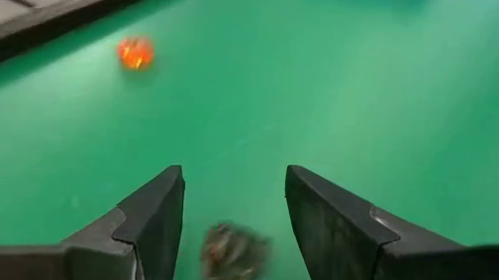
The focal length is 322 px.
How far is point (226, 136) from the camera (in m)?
0.18
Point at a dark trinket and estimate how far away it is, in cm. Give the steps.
Pixel: (234, 257)
Endpoints: (201, 252), (261, 272)
Size in the image = √((261 − 201)² + (272 − 252)²) = 63 px
Real size ≈ 2.3 cm
Distance from the camera = focal length × real size ÷ size in the image = 322 × 2.3 ÷ 63 = 11.8 cm
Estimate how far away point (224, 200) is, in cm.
14.2
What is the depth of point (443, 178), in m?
0.15
